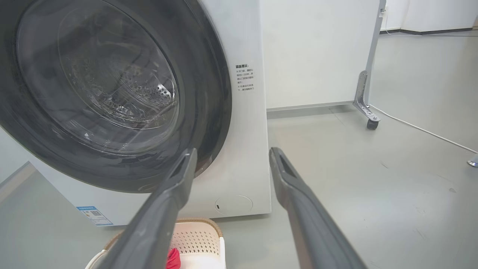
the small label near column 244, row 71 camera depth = 317 mm.
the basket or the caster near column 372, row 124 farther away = The caster.
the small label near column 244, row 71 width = 31 mm.
